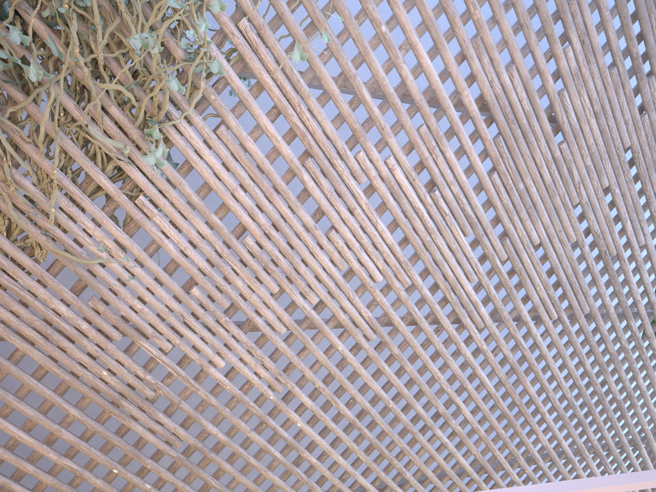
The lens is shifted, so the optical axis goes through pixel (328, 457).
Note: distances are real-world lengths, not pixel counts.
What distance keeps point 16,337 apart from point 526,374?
2128 millimetres

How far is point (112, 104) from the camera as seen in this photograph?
1424 mm

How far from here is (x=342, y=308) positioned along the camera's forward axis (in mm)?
2014

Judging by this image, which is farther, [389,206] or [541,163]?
[541,163]

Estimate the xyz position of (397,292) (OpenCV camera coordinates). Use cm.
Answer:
(27, -63, 202)

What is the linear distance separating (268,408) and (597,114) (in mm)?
2229

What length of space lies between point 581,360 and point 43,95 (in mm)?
2837

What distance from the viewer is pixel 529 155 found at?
2015 mm

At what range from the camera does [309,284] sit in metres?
1.86

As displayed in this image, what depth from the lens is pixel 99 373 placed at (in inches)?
66.2

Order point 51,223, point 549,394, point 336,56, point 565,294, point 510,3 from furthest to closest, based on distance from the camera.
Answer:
1. point 549,394
2. point 565,294
3. point 510,3
4. point 336,56
5. point 51,223

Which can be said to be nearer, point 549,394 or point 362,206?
point 362,206

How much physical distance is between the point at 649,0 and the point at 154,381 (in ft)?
7.58

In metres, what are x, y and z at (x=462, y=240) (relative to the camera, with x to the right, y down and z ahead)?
(0.52, -0.84, 2.04)

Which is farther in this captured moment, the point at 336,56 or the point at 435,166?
the point at 435,166

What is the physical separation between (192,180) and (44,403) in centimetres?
167

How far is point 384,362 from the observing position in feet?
6.95

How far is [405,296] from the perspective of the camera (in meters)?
2.03

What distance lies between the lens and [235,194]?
5.39ft

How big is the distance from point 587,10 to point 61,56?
1.79 m

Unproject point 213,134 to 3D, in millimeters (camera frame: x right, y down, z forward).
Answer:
(-337, -953, 1554)

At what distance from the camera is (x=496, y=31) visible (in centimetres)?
293

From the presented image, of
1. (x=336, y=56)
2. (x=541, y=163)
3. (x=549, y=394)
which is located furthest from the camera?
(x=549, y=394)
